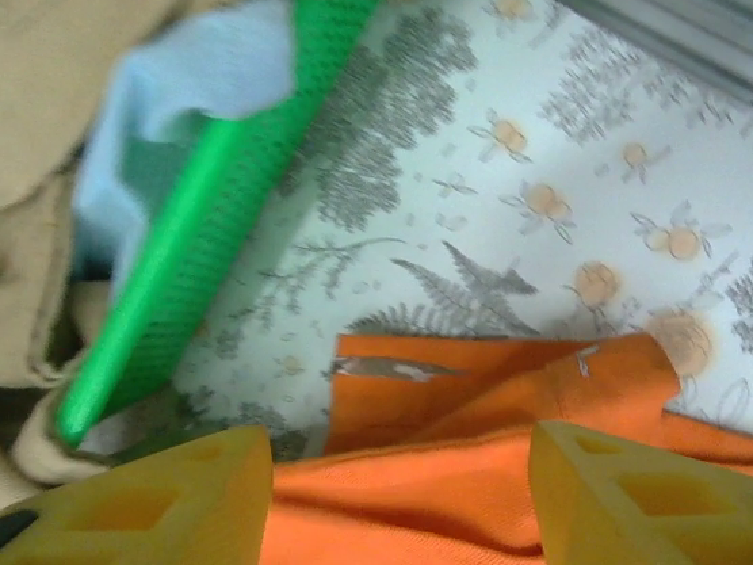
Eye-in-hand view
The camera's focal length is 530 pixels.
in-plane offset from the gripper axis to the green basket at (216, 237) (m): 0.08 to the left, 0.03 down
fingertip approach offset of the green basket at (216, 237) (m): 0.16
